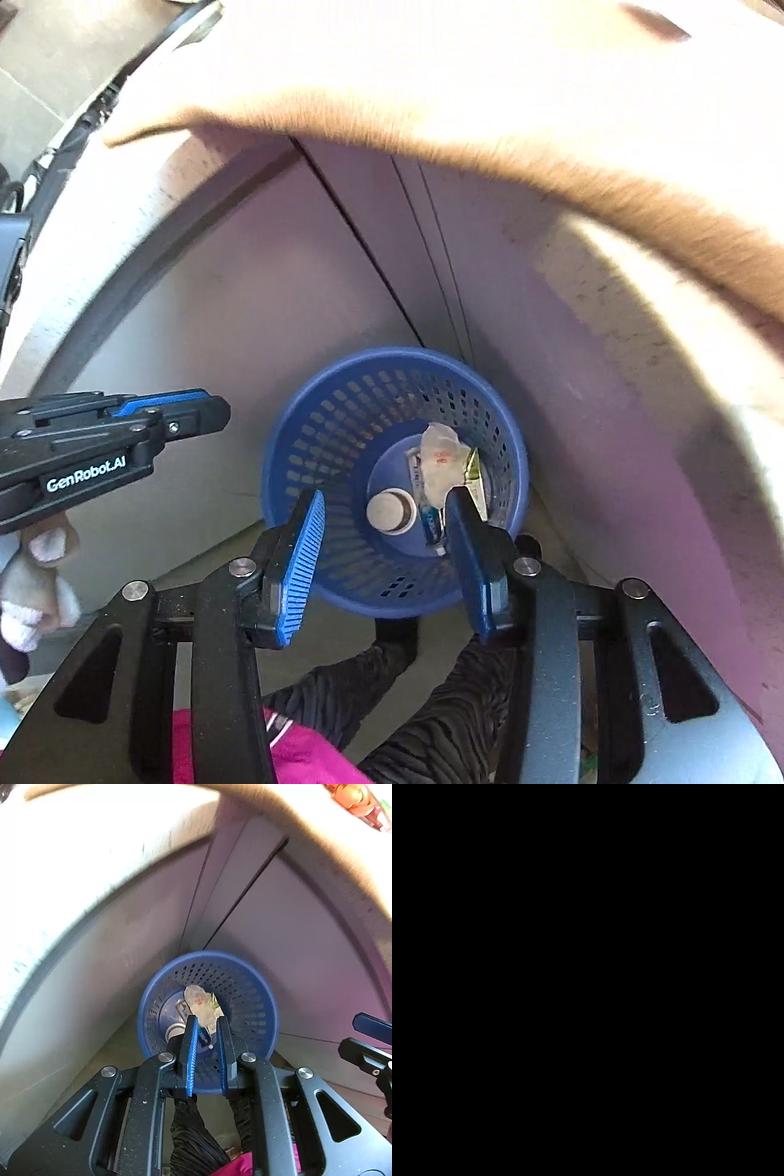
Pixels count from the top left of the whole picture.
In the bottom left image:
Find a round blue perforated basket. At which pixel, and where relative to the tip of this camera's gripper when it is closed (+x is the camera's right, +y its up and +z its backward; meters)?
(245, 995), offset (0.099, -0.002, -0.263)

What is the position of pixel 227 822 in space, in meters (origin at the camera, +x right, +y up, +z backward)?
(0.019, 0.105, -0.090)

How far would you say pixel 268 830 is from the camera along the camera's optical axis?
0.129m

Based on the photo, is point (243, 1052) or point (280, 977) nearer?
point (243, 1052)

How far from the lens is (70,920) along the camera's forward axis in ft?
0.226

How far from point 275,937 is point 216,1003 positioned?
0.958ft

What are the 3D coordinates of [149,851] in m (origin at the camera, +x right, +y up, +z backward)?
(-0.024, 0.062, -0.073)

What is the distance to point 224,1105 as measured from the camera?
0.813 metres

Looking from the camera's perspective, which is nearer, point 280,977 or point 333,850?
point 333,850

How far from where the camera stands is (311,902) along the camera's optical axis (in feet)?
0.519

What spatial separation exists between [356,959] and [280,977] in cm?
16.9

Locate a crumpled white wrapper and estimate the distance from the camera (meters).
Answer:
(198,1000), 0.499 meters

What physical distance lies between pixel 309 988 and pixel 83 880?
1.055 ft

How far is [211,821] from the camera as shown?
80 mm

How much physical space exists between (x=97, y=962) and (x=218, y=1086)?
0.873 feet

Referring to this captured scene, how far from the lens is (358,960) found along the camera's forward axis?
152 mm

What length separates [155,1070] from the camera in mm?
70

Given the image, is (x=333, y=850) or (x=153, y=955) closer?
(x=333, y=850)

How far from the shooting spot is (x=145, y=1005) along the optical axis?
0.286 metres
